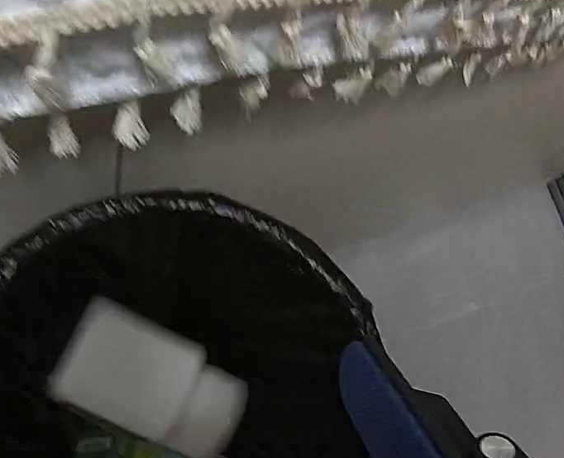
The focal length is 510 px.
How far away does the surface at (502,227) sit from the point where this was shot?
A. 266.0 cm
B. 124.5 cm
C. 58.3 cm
B
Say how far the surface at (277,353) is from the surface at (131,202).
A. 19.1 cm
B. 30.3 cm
A
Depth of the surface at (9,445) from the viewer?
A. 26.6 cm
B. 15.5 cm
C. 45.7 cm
A
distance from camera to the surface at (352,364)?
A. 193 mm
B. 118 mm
B
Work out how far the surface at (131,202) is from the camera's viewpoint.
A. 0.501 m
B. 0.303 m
B
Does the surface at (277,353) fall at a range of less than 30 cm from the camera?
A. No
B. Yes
A
